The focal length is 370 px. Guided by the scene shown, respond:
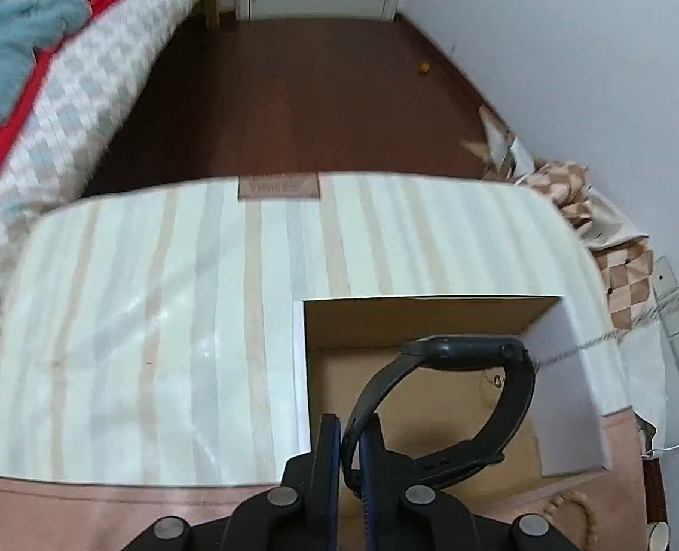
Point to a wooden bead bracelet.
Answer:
[578, 516]

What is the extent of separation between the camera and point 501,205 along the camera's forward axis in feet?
1.150

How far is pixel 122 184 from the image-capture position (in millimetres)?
914

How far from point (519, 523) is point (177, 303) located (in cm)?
25.5

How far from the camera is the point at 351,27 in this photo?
1.722 m

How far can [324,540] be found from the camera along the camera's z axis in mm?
63

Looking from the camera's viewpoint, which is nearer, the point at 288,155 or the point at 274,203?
the point at 274,203

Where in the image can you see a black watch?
(493, 394)

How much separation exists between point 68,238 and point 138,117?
3.595ft

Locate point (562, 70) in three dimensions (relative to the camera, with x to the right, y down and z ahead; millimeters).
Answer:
(639, -634, 809)

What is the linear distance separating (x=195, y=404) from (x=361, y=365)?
0.380 feet

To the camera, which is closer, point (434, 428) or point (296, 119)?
point (434, 428)

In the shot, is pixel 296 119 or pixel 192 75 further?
pixel 192 75

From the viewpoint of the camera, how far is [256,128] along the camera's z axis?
1.091 metres

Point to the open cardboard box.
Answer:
(577, 388)

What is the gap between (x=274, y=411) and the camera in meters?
0.221

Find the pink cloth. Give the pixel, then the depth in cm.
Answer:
[105,531], 15.9 cm

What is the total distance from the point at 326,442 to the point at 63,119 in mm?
542

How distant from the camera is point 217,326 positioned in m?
0.248

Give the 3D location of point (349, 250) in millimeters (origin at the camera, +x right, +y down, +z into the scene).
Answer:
(8, -20, 296)

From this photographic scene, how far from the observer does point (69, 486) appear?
0.557ft
